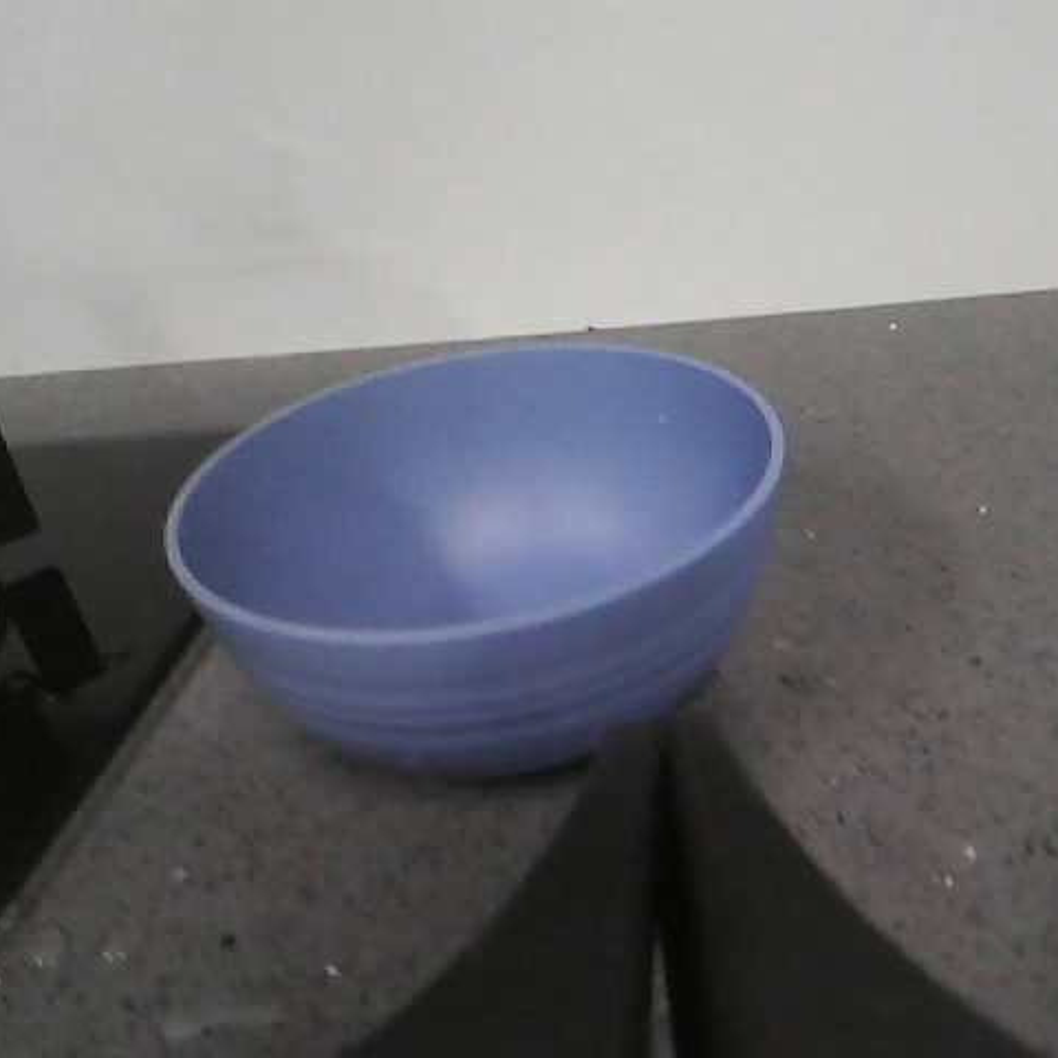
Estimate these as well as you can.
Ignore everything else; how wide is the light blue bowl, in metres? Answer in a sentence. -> I'd put it at 0.120 metres.
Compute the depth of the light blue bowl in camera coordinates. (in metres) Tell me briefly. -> 0.323 metres, roughly.
